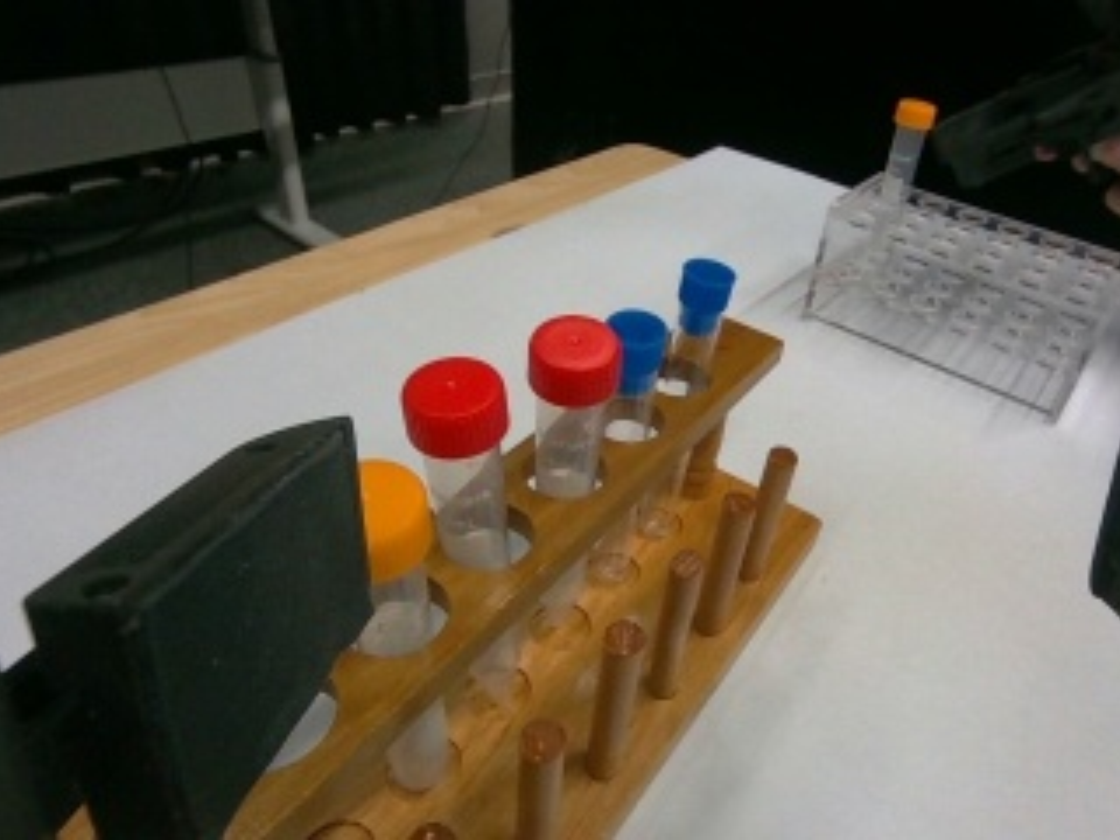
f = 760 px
A person faces the camera. To push the red cap seen at 453,400 toward the blue cap seen at 638,327, which way should they slide it, their left or right?
left
Would shoving the wooden test-tube rack seen at 330,796 leftward bring it closer to the middle of the picture?
no
If the robot must leave behind whichever item appears nearer the top of the photo, which of the orange cap seen at 393,491 or the blue cap seen at 638,327 does it take?
the orange cap
